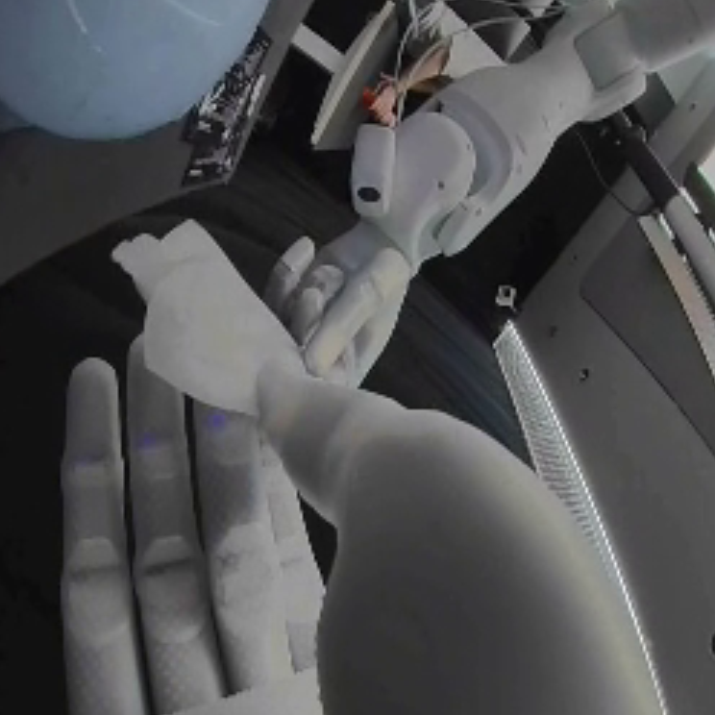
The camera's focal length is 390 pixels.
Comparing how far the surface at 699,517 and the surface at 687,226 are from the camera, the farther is the surface at 699,517.
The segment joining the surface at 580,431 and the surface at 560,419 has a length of 0.18 m.
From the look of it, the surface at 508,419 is 2.18 m from the camera.
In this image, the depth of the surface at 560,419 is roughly 1.98 m.
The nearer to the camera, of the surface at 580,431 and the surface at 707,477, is the surface at 707,477.
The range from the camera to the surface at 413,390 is 1.50 m.
